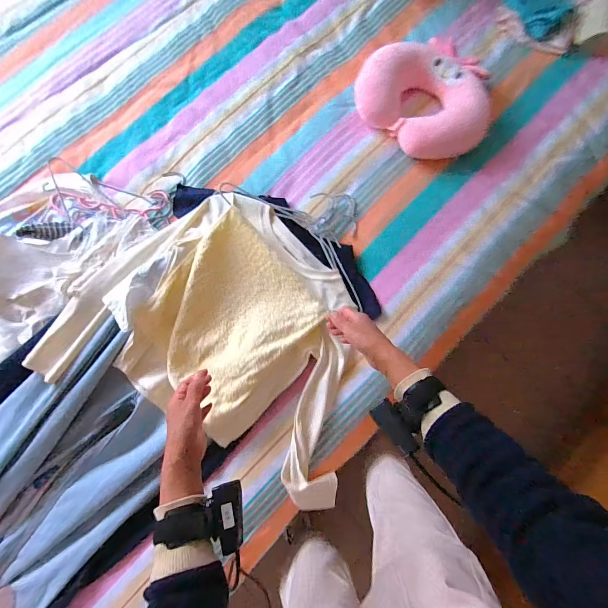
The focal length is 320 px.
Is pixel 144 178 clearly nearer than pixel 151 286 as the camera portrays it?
No

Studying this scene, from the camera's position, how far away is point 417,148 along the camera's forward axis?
0.772 meters

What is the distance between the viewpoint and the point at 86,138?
31.28 inches

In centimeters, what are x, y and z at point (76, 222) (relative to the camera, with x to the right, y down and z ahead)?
(-51.4, -18.5, 73.0)

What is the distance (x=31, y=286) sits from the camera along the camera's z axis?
0.654 meters

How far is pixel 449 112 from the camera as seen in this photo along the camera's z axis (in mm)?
759

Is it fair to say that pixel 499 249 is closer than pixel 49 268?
No

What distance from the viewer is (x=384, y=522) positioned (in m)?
0.597

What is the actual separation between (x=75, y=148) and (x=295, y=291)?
65.0cm

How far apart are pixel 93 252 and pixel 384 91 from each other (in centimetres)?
77.1

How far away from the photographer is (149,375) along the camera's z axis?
64.6 cm

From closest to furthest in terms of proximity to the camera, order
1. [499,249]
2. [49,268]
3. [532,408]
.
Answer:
[532,408] → [49,268] → [499,249]

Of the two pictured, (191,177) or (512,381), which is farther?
(191,177)

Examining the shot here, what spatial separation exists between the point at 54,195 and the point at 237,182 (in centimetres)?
42.0

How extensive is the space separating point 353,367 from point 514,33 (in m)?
0.940

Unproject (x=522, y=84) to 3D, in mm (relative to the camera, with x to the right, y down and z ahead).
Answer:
(543, -546, 805)

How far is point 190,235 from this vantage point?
691 millimetres

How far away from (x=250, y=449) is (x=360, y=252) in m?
0.489

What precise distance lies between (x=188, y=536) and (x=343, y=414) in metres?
0.396

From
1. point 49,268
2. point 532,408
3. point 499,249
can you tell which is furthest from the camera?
point 499,249

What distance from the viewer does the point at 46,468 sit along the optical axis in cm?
61.9

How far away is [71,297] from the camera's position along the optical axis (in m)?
0.631

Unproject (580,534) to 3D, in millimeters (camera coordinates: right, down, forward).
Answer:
(213, 178, 249)
